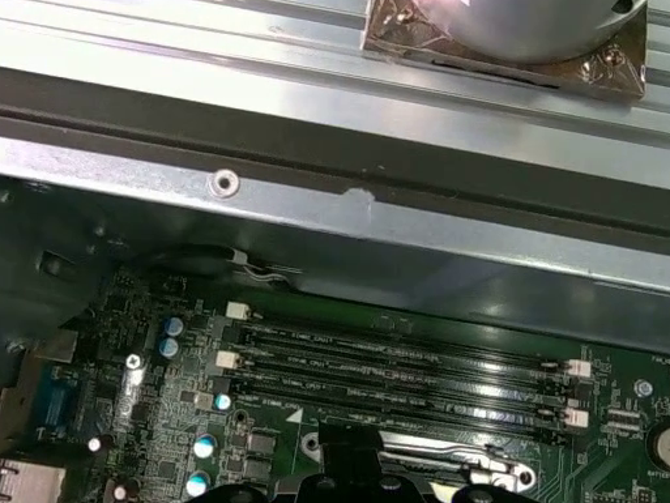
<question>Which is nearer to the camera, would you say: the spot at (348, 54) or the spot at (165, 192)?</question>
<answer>the spot at (165, 192)</answer>
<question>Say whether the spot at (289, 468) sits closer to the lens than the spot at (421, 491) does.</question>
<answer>no</answer>
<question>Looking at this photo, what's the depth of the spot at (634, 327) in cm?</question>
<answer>The depth is 19.6 centimeters.</answer>
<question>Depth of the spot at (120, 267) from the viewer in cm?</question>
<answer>Looks like 23.4 centimeters.</answer>
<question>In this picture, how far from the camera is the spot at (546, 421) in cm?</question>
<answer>The depth is 23.2 centimeters.</answer>
